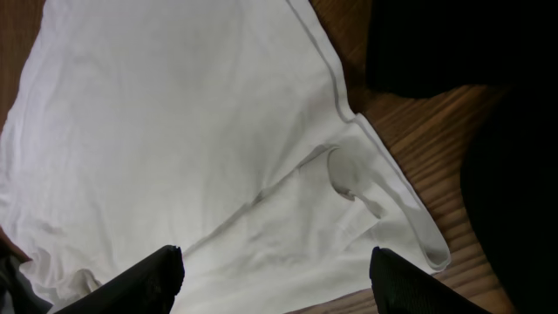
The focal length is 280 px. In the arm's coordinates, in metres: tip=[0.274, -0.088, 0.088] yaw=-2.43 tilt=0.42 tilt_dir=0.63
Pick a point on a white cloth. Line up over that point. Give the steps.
White cloth: at (180, 103)
Spot straight below the gripper: (341, 156)
Offset right in the image: about -0.128 m
Offset up in the image: about 0.022 m
Image right, in the arm's axes = (cos(yaw), sin(yaw)) = (cos(-2.43), sin(-2.43)) = (-0.757, -0.653)
Image up, in the arm's axes = (-sin(yaw), cos(yaw)) = (0.653, -0.757)
Move = offset right * image right + offset up * image up = -0.128 * (-0.757, -0.653) + 0.022 * (0.653, -0.757) = (0.111, 0.067) m
New position = tip + move = (0.274, -0.088) + (0.111, 0.067) = (0.385, -0.021) m
Distance to move = sqrt(0.111^2 + 0.067^2) = 0.130 m
Lined up already (within 0.02 m)? 0.130 >= 0.02, so no
